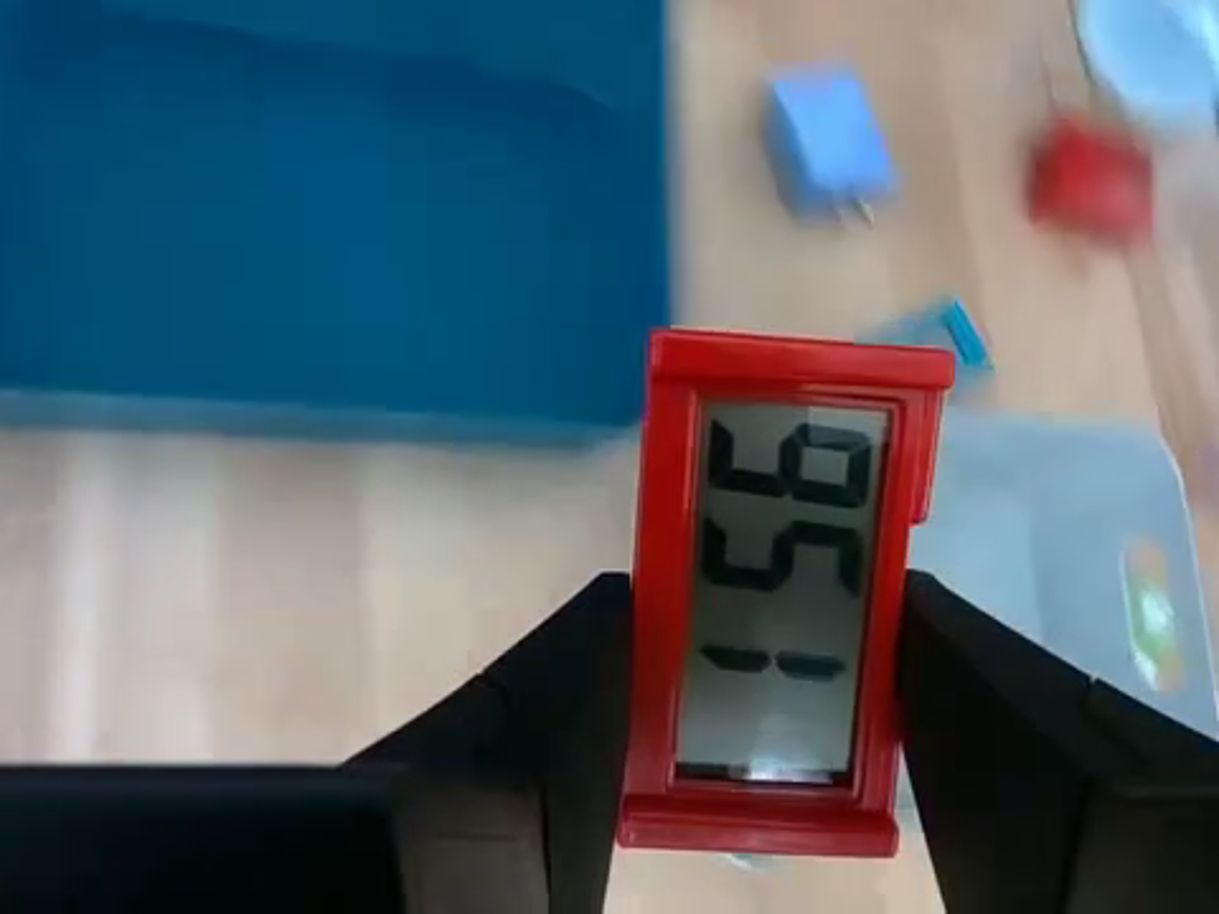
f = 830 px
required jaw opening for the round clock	not in the image
